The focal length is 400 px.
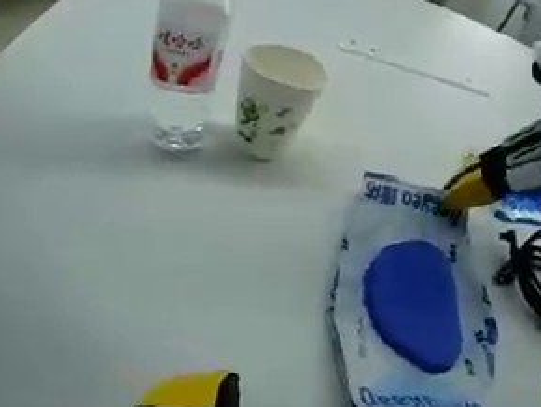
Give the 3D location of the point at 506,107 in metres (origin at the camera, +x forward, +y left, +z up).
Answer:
(0.596, -0.411, 0.178)

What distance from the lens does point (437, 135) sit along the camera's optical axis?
1.468 feet

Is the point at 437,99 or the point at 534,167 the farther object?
the point at 437,99

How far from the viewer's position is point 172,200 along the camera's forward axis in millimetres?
289

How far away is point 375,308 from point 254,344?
82 mm

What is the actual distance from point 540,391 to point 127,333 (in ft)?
0.964

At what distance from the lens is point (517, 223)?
0.364 m

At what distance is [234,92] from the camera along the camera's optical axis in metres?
0.403

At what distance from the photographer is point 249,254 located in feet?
0.888

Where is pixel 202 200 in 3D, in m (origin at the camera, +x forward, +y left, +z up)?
(0.296, 0.052, 0.002)

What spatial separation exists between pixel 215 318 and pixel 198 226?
71mm

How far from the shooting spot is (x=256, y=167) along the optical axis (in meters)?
0.333

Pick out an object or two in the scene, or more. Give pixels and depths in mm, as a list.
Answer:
- pouch [416,310]: 246 mm
- white table [66,264]: 233 mm
- red label [191,45]: 253 mm
- small blue sachet [532,208]: 380 mm
- paper cup [277,99]: 291 mm

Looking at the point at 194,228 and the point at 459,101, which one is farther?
the point at 459,101

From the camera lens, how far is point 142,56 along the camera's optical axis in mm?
415

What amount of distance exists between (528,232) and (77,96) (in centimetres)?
48.9

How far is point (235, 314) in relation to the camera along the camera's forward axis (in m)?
0.238
